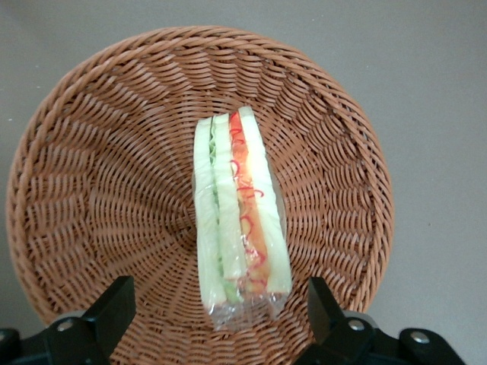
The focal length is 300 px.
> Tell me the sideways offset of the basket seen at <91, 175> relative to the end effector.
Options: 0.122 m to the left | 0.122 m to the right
0.122 m to the left
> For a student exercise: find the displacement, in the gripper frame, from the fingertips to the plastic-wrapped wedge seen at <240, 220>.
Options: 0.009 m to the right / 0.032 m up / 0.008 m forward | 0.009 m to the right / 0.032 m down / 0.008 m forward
0.009 m to the right / 0.032 m up / 0.008 m forward
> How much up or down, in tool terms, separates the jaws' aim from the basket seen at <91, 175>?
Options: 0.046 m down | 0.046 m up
0.046 m up
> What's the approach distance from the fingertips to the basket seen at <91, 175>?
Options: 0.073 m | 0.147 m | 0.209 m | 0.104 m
0.104 m
